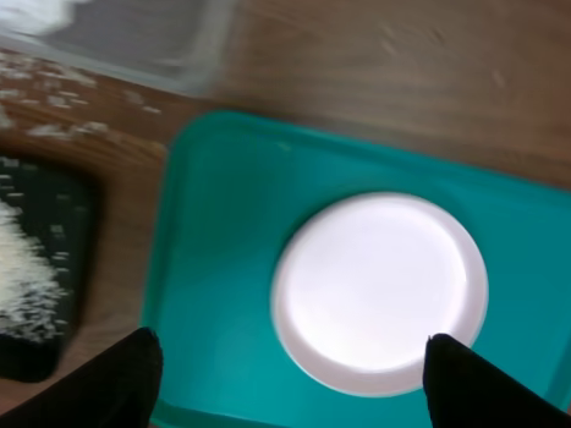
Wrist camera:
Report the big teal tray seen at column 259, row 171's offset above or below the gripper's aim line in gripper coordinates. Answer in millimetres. down 46 millimetres
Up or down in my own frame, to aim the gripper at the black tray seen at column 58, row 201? down
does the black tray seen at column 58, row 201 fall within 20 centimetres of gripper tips no
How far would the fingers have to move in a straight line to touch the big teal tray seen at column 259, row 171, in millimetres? 250 millimetres
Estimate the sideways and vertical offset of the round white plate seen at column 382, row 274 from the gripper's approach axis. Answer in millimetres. right 77 millimetres / down 136 millimetres
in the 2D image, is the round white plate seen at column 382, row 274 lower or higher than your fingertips higher
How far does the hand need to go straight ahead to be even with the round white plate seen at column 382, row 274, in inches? 8.8 inches
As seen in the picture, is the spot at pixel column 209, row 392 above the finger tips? no
